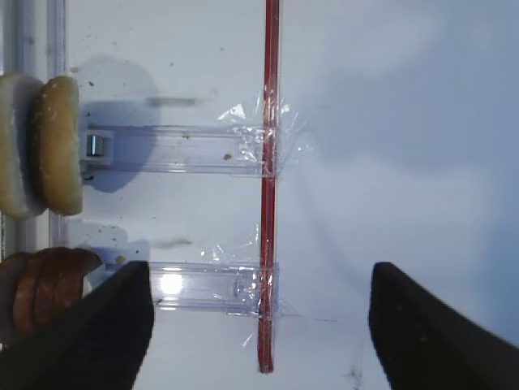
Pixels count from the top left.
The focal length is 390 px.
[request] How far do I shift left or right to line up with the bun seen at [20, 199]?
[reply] 0.134 m to the left
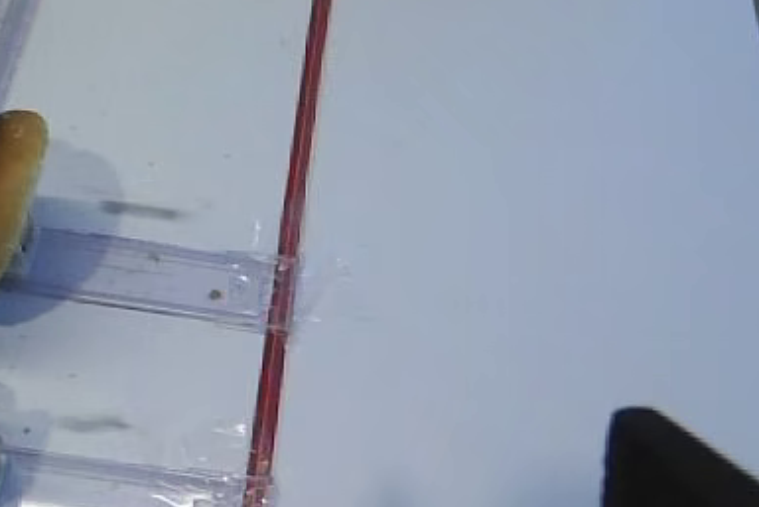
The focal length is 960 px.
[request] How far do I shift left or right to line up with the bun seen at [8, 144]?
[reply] 0.110 m to the left
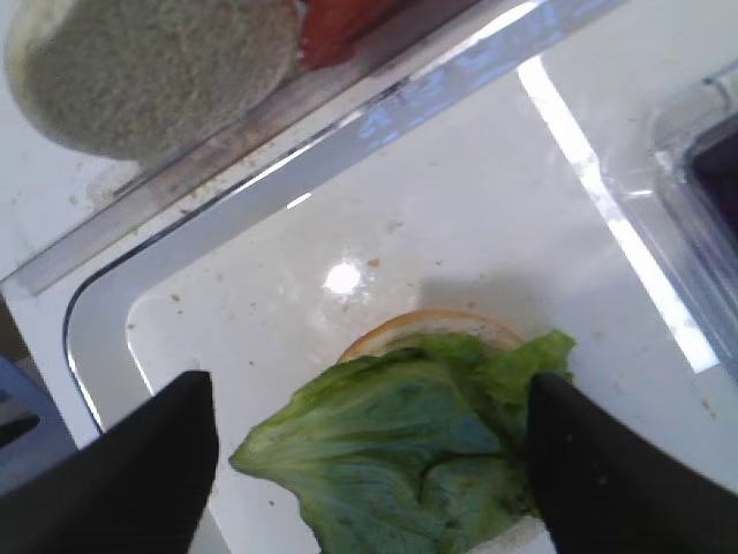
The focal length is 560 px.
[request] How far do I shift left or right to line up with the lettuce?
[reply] 0.007 m to the right
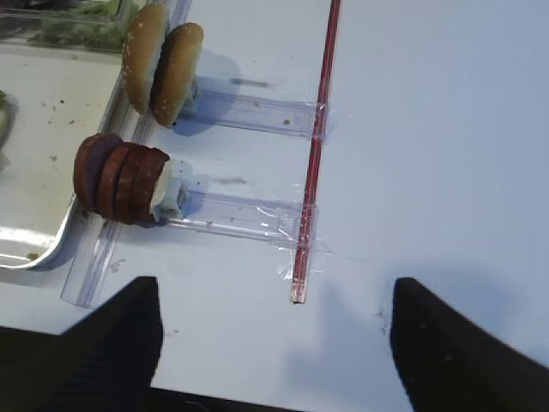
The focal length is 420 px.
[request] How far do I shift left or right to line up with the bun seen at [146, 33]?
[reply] 0.097 m to the left
